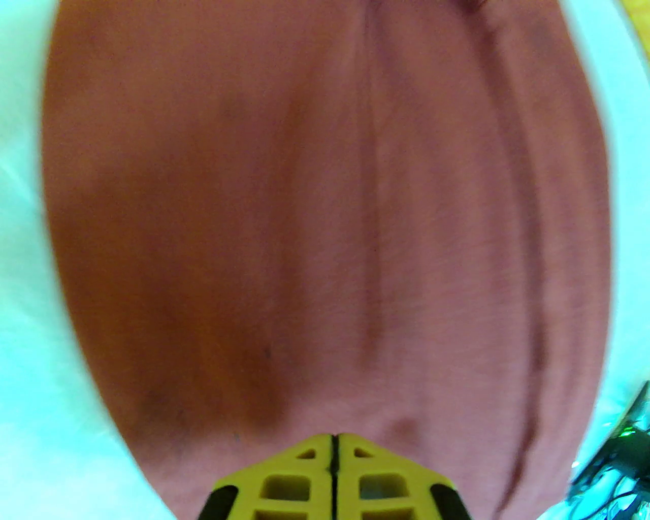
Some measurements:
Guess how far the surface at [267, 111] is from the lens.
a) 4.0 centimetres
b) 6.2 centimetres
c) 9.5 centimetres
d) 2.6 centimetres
c) 9.5 centimetres

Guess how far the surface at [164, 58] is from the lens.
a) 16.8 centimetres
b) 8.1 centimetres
b) 8.1 centimetres

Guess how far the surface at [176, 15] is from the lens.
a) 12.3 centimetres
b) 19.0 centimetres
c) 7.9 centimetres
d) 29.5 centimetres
c) 7.9 centimetres

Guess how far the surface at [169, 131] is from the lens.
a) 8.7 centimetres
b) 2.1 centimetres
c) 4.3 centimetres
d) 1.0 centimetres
a) 8.7 centimetres

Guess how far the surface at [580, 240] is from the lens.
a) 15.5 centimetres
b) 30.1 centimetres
a) 15.5 centimetres

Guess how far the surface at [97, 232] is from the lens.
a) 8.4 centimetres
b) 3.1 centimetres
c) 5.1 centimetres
a) 8.4 centimetres

